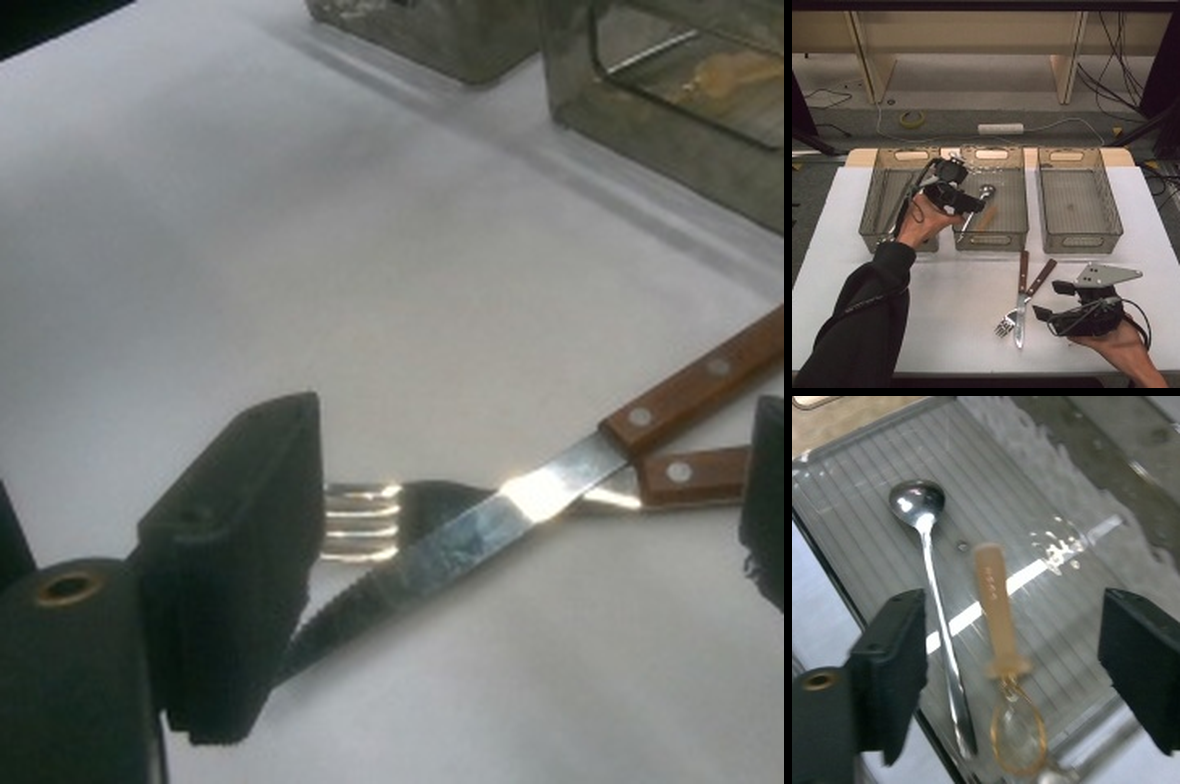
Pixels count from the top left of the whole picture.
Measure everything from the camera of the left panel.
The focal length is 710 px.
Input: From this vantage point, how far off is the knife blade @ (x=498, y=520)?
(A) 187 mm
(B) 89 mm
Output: (A) 187 mm
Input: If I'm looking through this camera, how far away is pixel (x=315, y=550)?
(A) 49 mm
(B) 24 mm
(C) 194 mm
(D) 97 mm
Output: (D) 97 mm
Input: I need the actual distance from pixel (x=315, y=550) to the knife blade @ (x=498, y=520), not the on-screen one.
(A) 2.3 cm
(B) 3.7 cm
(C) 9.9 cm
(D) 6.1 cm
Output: (C) 9.9 cm
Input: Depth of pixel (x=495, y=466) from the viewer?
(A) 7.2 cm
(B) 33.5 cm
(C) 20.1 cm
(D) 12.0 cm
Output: (C) 20.1 cm
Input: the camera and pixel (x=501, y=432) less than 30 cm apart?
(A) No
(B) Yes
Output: (B) Yes
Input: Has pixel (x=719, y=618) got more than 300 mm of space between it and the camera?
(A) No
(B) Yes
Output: (A) No
